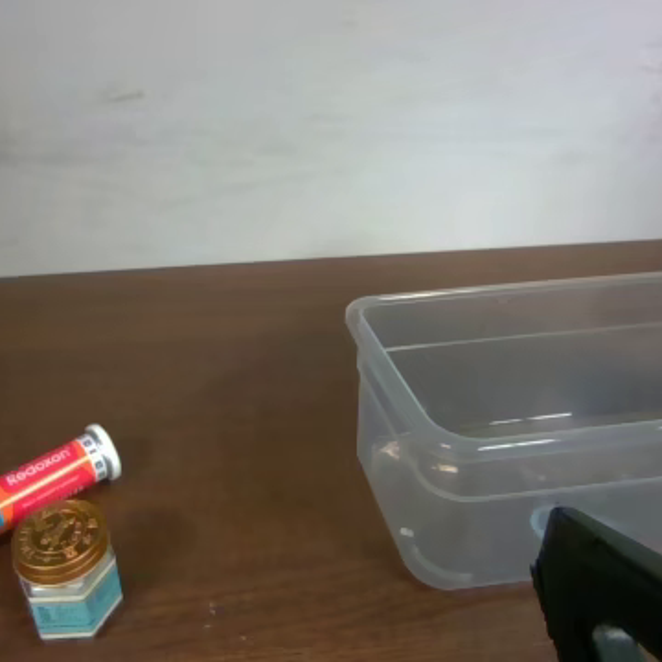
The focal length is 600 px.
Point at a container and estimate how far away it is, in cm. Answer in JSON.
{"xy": [545, 387], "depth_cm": 37.5}
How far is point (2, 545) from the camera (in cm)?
30.9
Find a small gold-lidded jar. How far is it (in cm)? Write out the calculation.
Location: (63, 558)
Edges: (23, 587), (112, 557)
Size in the image = √((112 − 23)² + (587 − 557)²) = 94 px
Physical size ≈ 3.7 cm
Distance from the camera = focal length × physical size ÷ size in the image = 600 × 3.7 ÷ 94 = 23.6 cm
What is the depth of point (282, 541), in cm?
31.0
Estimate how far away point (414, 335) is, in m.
0.341
